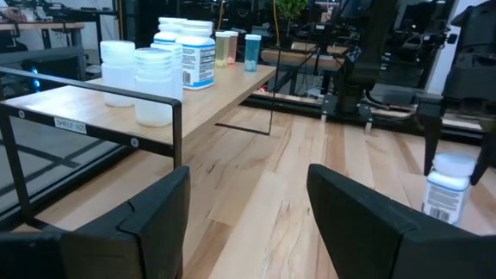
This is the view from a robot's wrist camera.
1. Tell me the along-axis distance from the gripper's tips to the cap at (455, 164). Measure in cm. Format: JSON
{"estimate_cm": 19.2}
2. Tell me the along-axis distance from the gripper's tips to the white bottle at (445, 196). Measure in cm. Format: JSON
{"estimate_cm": 18.8}
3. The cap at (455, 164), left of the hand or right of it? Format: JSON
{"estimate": "right"}
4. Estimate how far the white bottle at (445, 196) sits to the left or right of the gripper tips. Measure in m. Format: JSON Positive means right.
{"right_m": 0.256}
